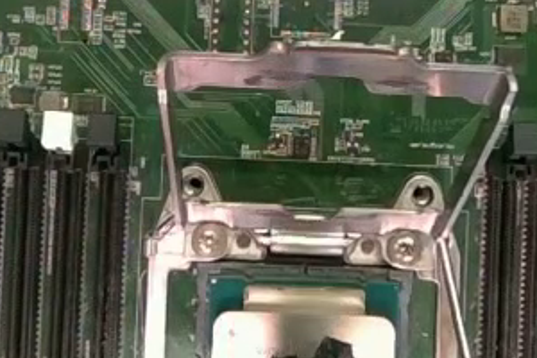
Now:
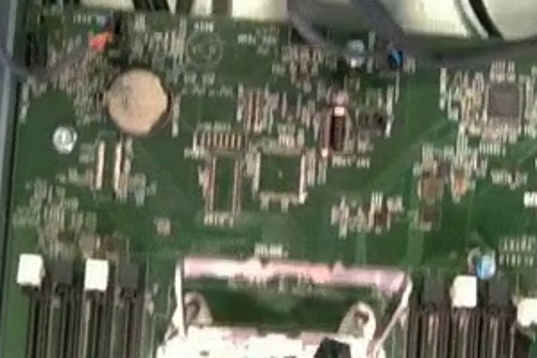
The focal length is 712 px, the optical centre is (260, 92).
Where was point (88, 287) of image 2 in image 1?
[49, 150]
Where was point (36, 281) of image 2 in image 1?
out of view
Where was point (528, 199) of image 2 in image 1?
out of view
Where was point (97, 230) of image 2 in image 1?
[63, 85]
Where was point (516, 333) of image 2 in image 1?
out of view
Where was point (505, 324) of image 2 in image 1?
out of view
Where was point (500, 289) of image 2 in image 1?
out of view
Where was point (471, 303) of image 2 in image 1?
out of view
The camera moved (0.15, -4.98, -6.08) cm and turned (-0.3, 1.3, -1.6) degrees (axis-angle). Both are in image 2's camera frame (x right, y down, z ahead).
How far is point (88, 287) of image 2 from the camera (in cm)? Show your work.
In image 1: (49, 150)
Lens distortion: small
With the camera's turn undone = (49, 150) rotated by (0.3, -1.3, 1.6) degrees = (30, 140)
Disparity in y = 140 − 287 = -147 px
Pixels from centre = 140 − 92 = 48 px
Depth = (focal length × move down − pixels from centre × move ahead) ÷ disparity = (712 × (-4.98) − 48 × (-6.08)) ÷ (-147) = (-3545.76 − (-291.84)) ÷ (-147) = -3253.92 ÷ (-147) = 22.1 cm
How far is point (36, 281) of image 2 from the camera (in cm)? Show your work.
In image 1: out of view, so can't triangulate
Depth by eye ≈ 21.7 cm
